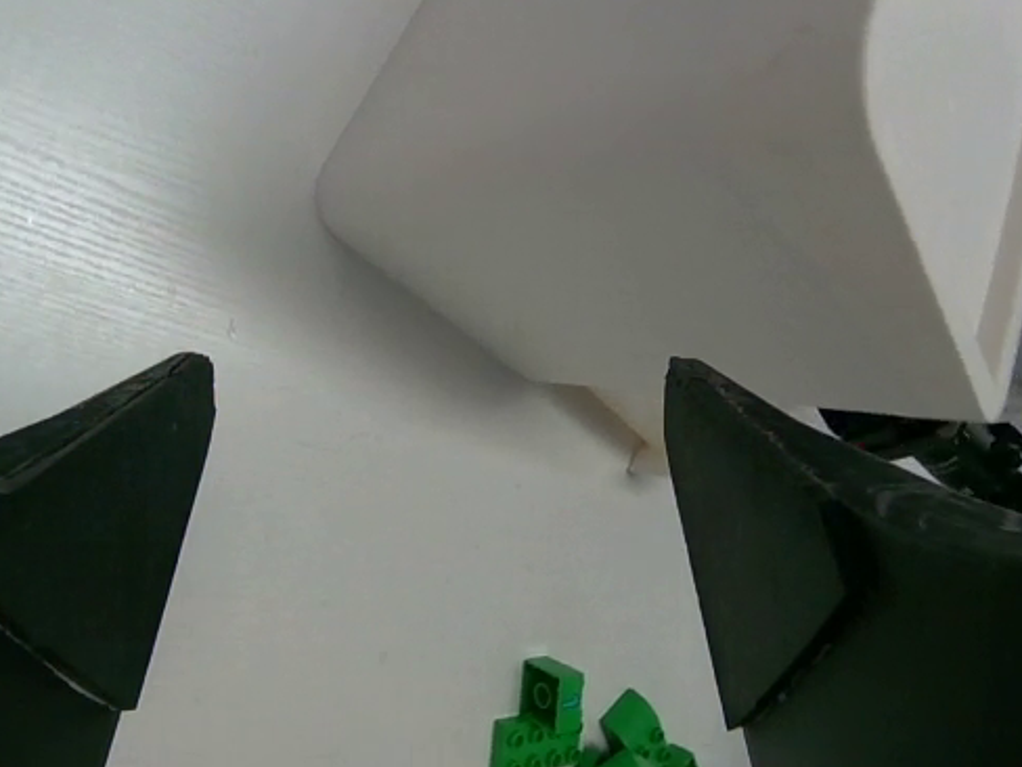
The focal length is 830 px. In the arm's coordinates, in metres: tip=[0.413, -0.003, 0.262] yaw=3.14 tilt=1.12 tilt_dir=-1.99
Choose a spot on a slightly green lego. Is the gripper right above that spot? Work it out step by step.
Slightly green lego: at (551, 684)
Spot straight below the gripper: (68, 359)
Offset right in the picture: about 0.259 m
Offset up in the picture: about -0.188 m
Picture right, in the arm's axes = (cos(yaw), sin(yaw)) = (cos(3.14), sin(3.14)) = (-1.000, 0.002)
Picture up, in the arm's axes = (-sin(yaw), cos(yaw)) = (-0.002, -1.000)
Move = offset right * picture right + offset up * picture up = 0.259 * (-1.000, 0.002) + (-0.188) * (-0.002, -1.000) = (-0.259, 0.189) m
Goal = tip + move = (0.413, -0.003) + (-0.259, 0.189) = (0.154, 0.186) m
Length of the move = sqrt((-0.259)^2 + 0.189^2) = 0.321 m
Lined up (within 0.02 m)? 0.321 >= 0.02, so no
